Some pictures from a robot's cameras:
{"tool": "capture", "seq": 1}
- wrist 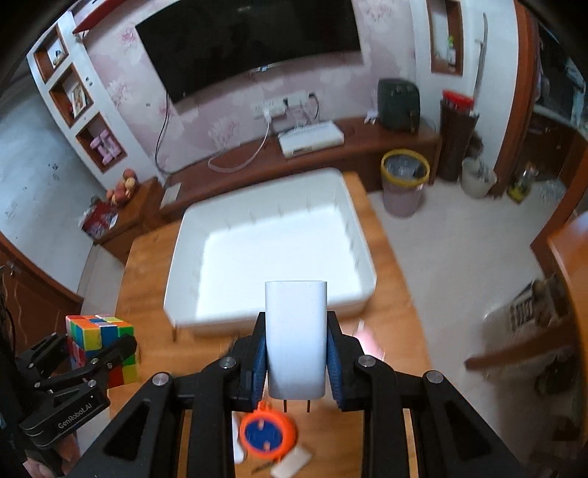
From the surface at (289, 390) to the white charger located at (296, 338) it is 2.6 centimetres.
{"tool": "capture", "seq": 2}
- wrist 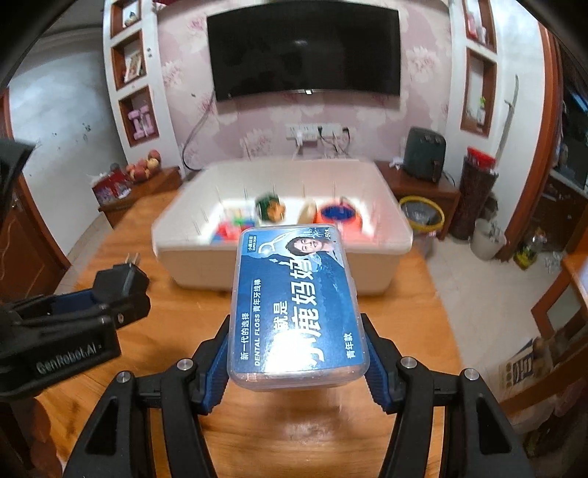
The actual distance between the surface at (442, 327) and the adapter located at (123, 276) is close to 31.7 centimetres.
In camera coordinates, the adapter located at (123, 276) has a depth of 11.9 centimetres.
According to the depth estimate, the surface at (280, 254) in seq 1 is 41.2 centimetres from the camera.
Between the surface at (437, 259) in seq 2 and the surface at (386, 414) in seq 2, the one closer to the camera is the surface at (386, 414) in seq 2.
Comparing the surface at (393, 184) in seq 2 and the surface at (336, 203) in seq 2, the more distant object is the surface at (393, 184) in seq 2.
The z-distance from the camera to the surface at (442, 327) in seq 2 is 22.6 centimetres.
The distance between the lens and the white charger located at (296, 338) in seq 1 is 9.4 centimetres.
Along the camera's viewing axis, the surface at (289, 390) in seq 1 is 9.2 centimetres out.
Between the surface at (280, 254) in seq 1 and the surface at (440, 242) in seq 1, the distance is 101.4 centimetres.
